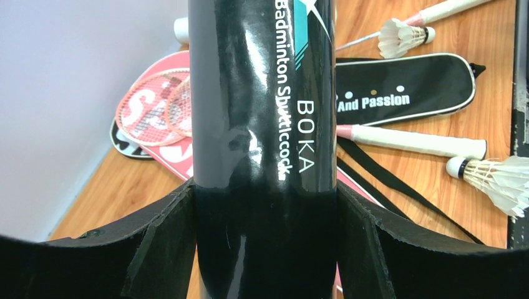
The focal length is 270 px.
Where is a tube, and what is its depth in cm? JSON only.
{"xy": [261, 42], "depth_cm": 9.6}
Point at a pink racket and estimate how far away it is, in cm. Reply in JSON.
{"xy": [142, 121], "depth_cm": 55.2}
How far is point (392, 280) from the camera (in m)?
0.076
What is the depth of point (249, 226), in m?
0.099
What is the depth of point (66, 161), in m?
0.555
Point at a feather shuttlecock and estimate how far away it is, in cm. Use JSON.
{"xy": [498, 177], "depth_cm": 28.4}
